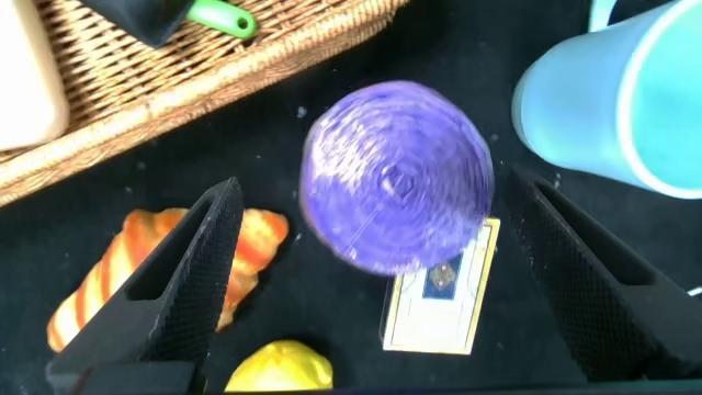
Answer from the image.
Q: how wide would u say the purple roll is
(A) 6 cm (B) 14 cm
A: A
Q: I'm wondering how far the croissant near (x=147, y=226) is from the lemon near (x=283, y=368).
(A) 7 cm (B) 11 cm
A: B
